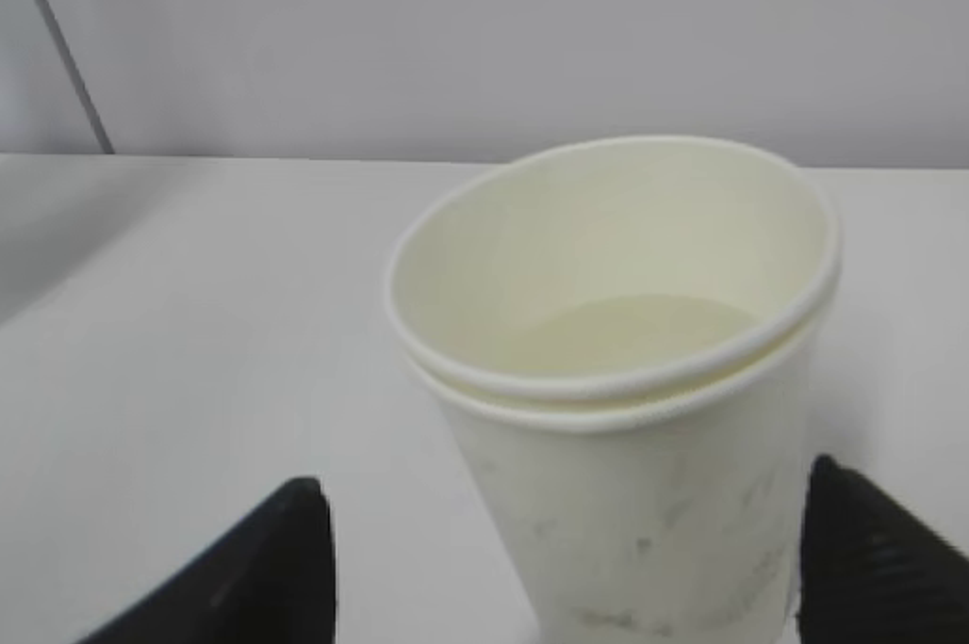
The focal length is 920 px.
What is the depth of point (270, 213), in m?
0.38
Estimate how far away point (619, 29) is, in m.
0.34
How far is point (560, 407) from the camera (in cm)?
12.5
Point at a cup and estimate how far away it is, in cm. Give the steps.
Pixel: (606, 309)
Edge pixels: (554, 149), (785, 619)
Apparent size = √((785 - 554)² + (619 - 149)²) = 524 px
True size ≈ 10.2 cm
Depth = focal length · true size / apparent size = 920 · 10.2 / 524 = 17.9 cm
